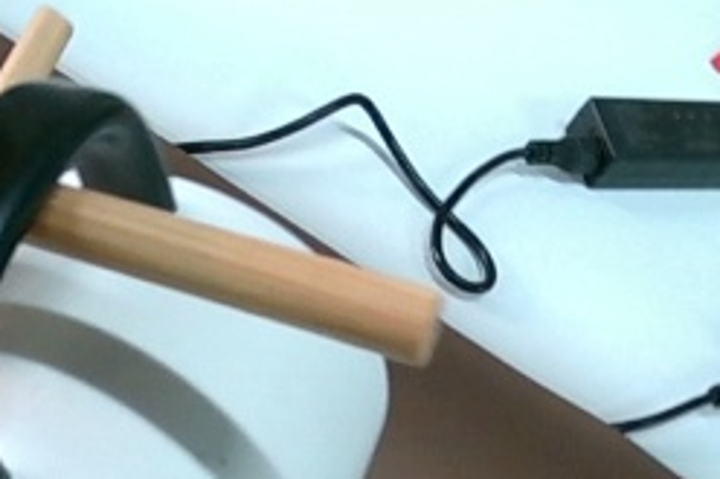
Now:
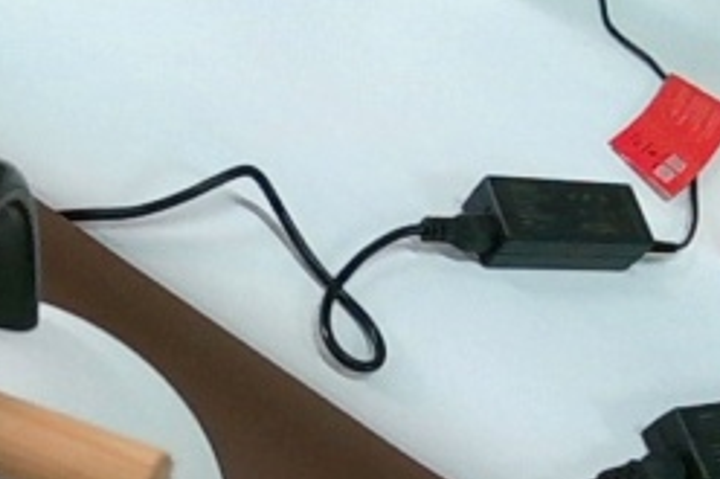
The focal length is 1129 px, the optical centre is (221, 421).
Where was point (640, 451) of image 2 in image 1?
out of view
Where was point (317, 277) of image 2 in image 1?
[426, 202]
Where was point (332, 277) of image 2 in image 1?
[441, 201]
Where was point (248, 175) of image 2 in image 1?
[356, 104]
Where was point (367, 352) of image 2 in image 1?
[478, 274]
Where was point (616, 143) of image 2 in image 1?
[718, 61]
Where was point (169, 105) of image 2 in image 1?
[275, 39]
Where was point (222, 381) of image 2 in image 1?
hidden
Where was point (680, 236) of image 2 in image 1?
out of view
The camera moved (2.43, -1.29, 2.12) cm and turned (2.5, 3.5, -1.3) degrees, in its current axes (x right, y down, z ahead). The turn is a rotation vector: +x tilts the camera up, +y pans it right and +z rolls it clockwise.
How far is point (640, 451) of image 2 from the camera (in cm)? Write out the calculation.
Match in image 1: out of view, so can't triangulate
Depth ≈ 60.8 cm
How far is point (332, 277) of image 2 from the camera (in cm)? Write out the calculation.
Match in image 1: (441, 201)
Lens distortion: small
Corrected for the turn = (441, 201) rotated by (-2.5, -3.5, 1.3) degrees = (373, 258)
Parallax in x = 373 - 332 = 41 px
Pixels from centre = 373 - 221 = 152 px
Depth = (focal length × move right - pixels from centre × move ahead) / parallax = (1129 × 2.43 - 152 × 2.12) / 41 = (2743.47 - 322.24) / 41 = 2421.23 / 41 = 59.1 cm
